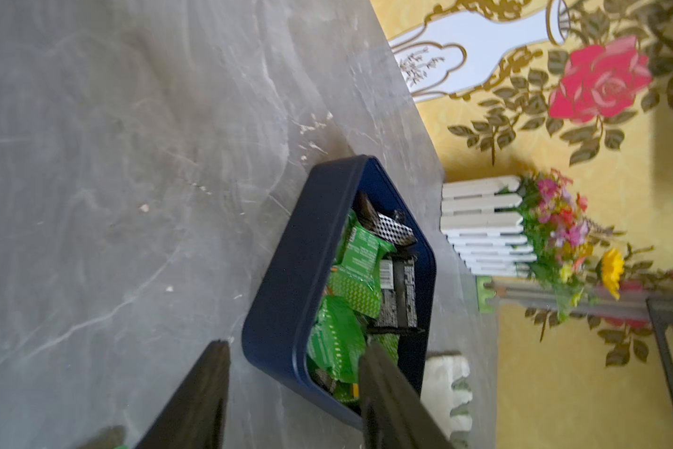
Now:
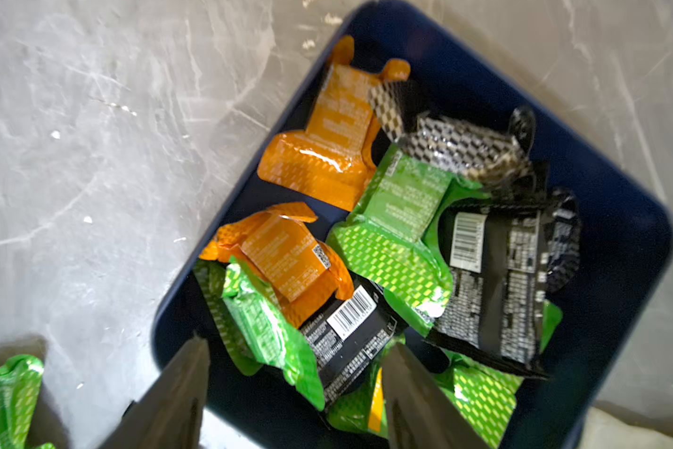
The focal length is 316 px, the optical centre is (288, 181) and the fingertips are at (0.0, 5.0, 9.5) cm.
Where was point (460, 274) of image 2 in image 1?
[384, 291]
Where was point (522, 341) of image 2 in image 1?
[415, 316]
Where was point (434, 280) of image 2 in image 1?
[375, 297]
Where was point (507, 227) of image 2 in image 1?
[402, 265]
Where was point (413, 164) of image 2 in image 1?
[362, 234]
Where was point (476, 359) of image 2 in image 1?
[397, 332]
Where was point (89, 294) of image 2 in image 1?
[167, 363]
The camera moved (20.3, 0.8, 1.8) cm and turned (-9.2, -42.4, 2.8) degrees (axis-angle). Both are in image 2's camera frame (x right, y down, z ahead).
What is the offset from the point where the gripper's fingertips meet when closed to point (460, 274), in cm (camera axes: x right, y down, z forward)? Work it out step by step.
Same point in image 1: (384, 291)
Lens distortion: small
With the camera's turn undone = (384, 291) rotated by (9.2, 42.4, -2.8) degrees = (805, 284)
Disparity in x = 805 - 460 = 345 px
Pixels from centre = 805 - 288 = 517 px
Depth = (focal length · move right - pixels from centre · move ahead) / disparity = (316 · 20.3 - 517 · 1.8) / 345 = (6414.8 - 930.6) / 345 = 5484.2 / 345 = 15.9 cm
Right of the camera ≈ 8.7 cm
Down from the camera ≈ 4.4 cm
Offset = (right, down, depth) - fingertips = (8.7, 4.4, 15.9) - (0.0, 5.0, 9.5) = (8.7, -0.6, 6.4) cm
Would closing now pinch that exact spot? no
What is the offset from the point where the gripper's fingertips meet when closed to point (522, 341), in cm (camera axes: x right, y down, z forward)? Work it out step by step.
Same point in image 1: (415, 316)
Lens distortion: small
With the camera's turn undone = (415, 316) rotated by (9.2, 42.4, -2.8) degrees = (911, 344)
Disparity in x = 911 - 522 = 389 px
Pixels from centre = 911 - 288 = 623 px
Depth = (focal length · move right - pixels from centre · move ahead) / disparity = (316 · 20.3 - 623 · 1.8) / 389 = (6414.8 - 1121.4) / 389 = 5293.4 / 389 = 13.6 cm
Right of the camera ≈ 10.1 cm
Down from the camera ≈ 6.5 cm
Offset = (right, down, depth) - fingertips = (10.1, 6.5, 13.6) - (0.0, 5.0, 9.5) = (10.1, 1.5, 4.1) cm
Would closing now pinch that exact spot? no
